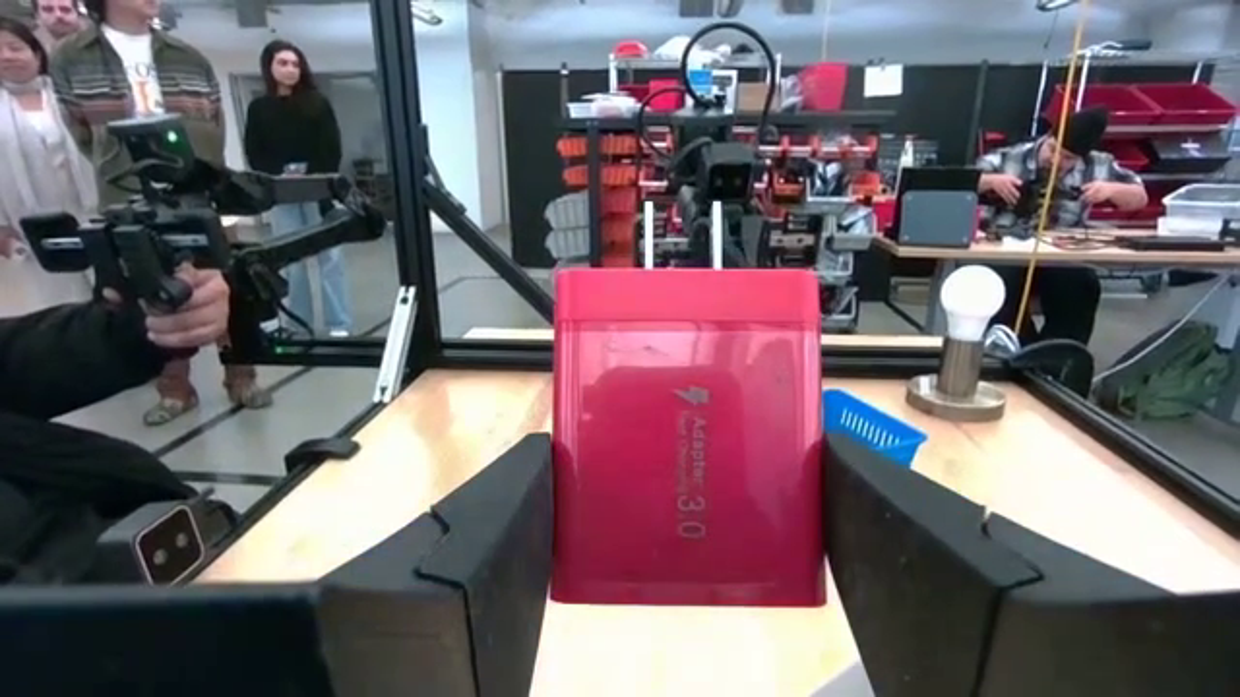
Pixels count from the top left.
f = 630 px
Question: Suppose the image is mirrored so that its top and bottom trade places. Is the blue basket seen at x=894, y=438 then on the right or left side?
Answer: right

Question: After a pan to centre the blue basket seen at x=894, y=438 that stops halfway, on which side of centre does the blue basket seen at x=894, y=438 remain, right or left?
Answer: right

